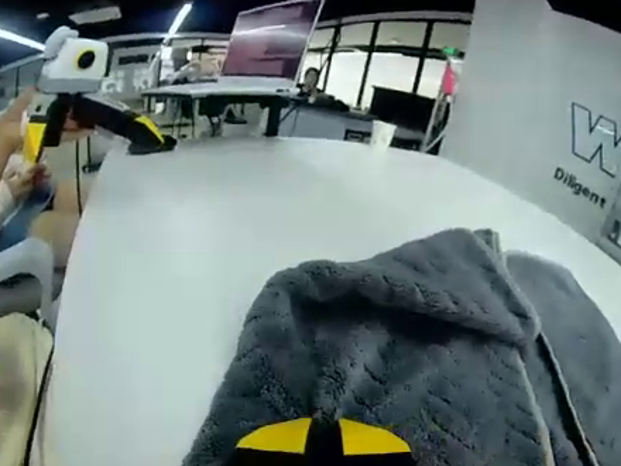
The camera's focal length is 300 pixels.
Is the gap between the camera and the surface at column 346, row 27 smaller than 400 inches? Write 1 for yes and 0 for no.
1

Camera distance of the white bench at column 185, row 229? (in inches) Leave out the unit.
10.2

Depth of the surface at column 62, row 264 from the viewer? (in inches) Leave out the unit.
20.0

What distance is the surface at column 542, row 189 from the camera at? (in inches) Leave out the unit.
77.7

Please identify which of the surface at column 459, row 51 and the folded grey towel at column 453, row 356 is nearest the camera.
folded grey towel at column 453, row 356

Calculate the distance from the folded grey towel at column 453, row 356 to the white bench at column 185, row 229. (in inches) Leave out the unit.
9.4

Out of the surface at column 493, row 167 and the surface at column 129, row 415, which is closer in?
surface at column 129, row 415

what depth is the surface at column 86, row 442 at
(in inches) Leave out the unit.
3.1

